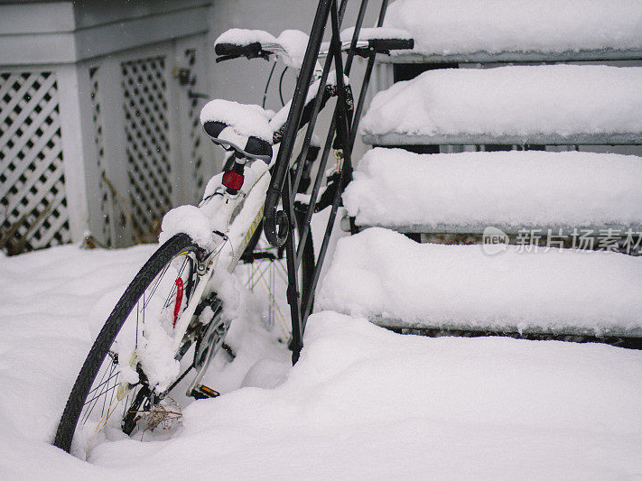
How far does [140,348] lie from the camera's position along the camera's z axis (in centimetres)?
193

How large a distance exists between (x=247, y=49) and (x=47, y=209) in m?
2.29

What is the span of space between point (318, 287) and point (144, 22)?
8.93ft

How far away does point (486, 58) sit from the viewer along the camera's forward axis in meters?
2.78

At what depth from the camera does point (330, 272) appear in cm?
254

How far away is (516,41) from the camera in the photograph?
275 cm

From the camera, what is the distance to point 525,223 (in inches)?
97.2

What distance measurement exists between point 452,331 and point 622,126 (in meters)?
0.98

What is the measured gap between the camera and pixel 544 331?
7.56ft

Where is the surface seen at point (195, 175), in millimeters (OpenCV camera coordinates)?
(-948, -491, 5227)

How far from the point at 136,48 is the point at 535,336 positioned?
3.34m

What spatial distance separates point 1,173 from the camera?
13.8 feet

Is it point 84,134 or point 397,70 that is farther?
point 84,134

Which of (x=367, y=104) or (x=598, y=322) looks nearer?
(x=598, y=322)

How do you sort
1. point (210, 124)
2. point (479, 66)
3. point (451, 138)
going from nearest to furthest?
point (210, 124), point (451, 138), point (479, 66)

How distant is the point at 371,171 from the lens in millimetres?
2662

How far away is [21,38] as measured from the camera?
4.05 m

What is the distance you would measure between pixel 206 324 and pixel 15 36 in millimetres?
2721

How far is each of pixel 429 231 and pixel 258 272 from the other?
1.08 metres

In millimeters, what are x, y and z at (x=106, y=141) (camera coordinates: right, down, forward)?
(-1353, -625, 4360)

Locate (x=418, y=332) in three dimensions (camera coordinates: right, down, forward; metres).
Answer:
(0.39, 0.36, 2.74)

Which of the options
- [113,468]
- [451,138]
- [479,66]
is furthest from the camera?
[479,66]
